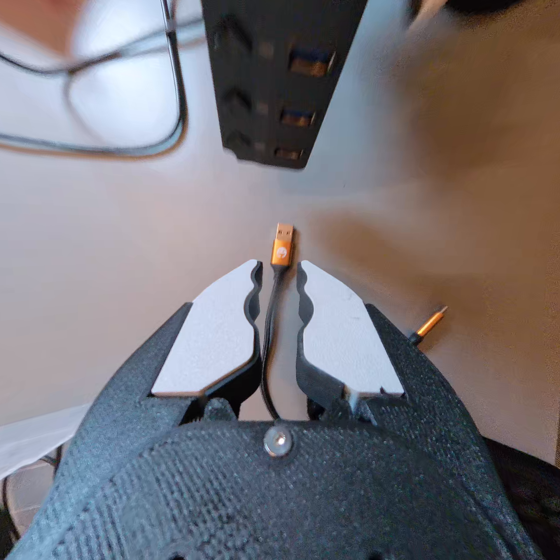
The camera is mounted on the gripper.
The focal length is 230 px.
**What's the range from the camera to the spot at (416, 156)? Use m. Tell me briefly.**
The depth at the spot at (416, 156) is 0.167 meters.

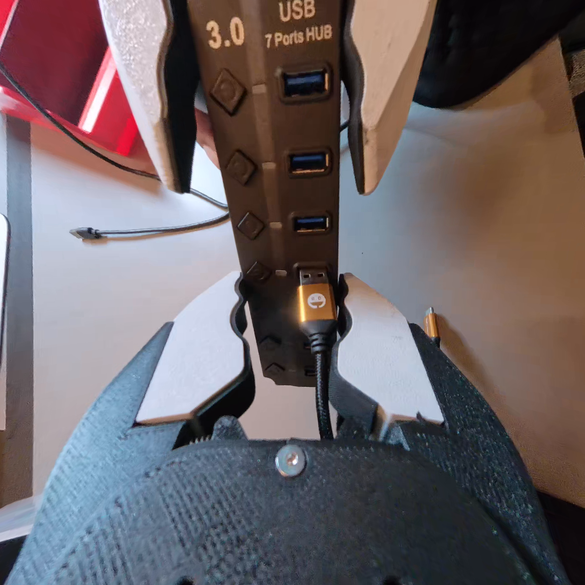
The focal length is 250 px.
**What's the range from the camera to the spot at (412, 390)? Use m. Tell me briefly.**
The depth at the spot at (412, 390) is 0.068 meters.

